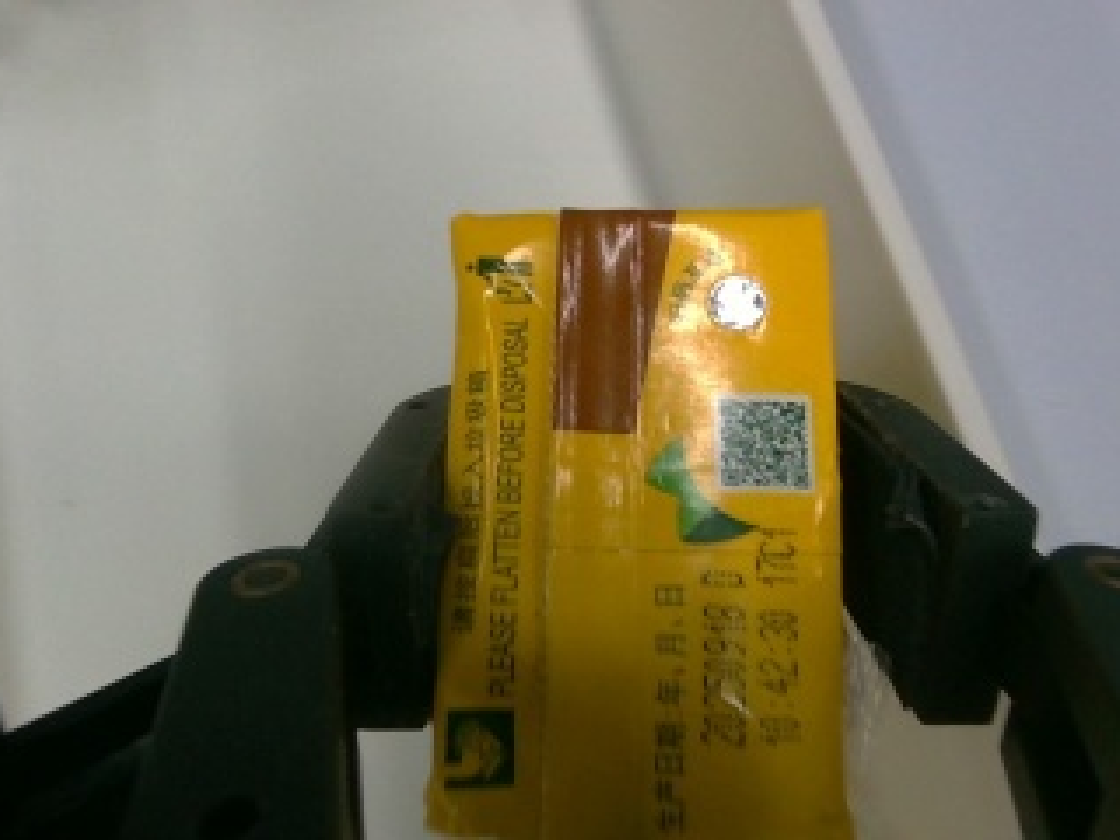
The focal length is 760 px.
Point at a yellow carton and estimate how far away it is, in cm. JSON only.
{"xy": [638, 698], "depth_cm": 7.0}
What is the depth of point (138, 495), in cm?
17.9
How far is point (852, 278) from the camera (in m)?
0.121
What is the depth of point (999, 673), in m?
0.074
